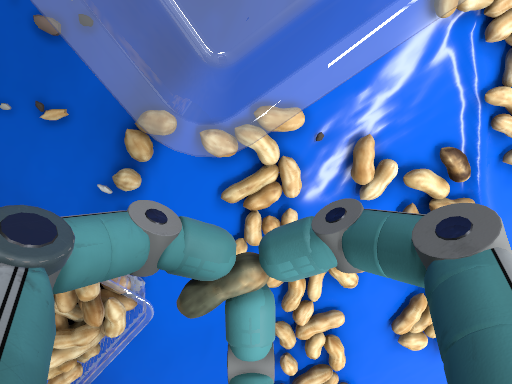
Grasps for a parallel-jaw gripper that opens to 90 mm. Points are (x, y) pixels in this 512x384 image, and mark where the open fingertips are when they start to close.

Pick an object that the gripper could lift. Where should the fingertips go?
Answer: [[278, 368], [297, 347]]

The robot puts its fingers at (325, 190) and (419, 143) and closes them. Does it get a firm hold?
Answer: Yes

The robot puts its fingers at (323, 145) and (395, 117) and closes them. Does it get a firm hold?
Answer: No

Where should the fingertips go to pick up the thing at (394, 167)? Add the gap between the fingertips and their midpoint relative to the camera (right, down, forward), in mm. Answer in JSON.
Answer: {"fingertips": [[336, 178], [404, 150]], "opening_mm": 57, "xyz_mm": [92, -22, 287]}

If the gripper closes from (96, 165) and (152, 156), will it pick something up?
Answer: No

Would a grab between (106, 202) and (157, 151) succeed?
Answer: Yes

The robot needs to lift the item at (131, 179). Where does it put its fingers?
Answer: [[105, 161], [153, 191]]

